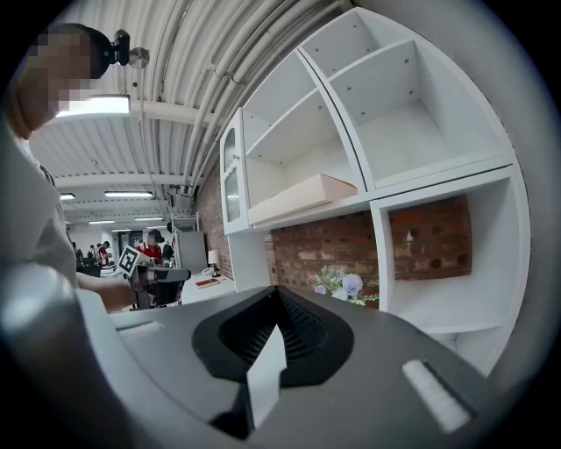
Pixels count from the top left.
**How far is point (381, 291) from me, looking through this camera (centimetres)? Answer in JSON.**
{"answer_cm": 19.6}

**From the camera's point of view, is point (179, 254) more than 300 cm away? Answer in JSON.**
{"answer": false}

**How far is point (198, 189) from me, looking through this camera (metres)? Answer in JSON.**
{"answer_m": 3.076}

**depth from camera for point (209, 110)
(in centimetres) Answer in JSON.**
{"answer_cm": 129.0}

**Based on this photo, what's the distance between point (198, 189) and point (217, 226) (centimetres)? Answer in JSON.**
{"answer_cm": 193.8}

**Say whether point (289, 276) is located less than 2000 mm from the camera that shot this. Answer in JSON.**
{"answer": true}

